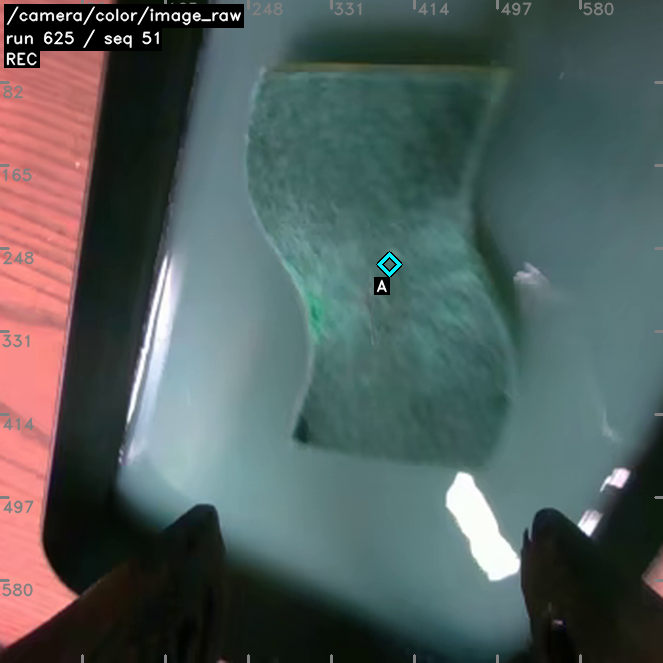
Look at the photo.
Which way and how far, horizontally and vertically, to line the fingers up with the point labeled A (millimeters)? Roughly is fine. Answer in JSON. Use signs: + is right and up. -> {"right_mm": 5, "up_mm": 11}
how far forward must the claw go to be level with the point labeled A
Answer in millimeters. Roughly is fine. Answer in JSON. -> {"result_mm": 92}
